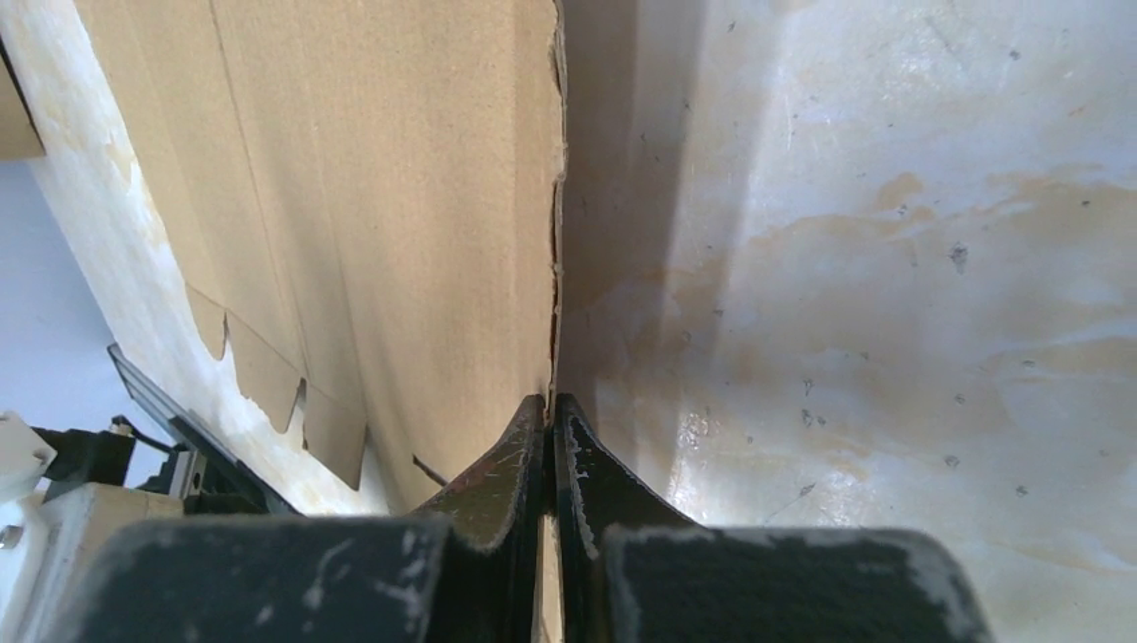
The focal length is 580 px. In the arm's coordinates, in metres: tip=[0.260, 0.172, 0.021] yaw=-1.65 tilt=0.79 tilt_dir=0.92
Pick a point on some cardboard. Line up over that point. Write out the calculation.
Cardboard: at (345, 126)
Going straight down, the gripper lands at: (579, 387)
Offset right in the picture ≈ -0.088 m
Offset up in the picture ≈ 0.059 m
Picture right, in the arm's axes = (cos(yaw), sin(yaw)) = (cos(-1.65), sin(-1.65)) = (-0.079, -0.997)
Picture up, in the arm's axes = (-sin(yaw), cos(yaw)) = (0.997, -0.079)
Move = offset right × picture right + offset up × picture up = -0.088 × (-0.079, -0.997) + 0.059 × (0.997, -0.079) = (0.066, 0.083) m
Goal = tip + move = (0.260, 0.172) + (0.066, 0.083) = (0.326, 0.255) m
Distance to move = √(0.066² + 0.083²) = 0.106 m
Lined up before moving (within 0.02 m)? 0.106 ≥ 0.02, so no
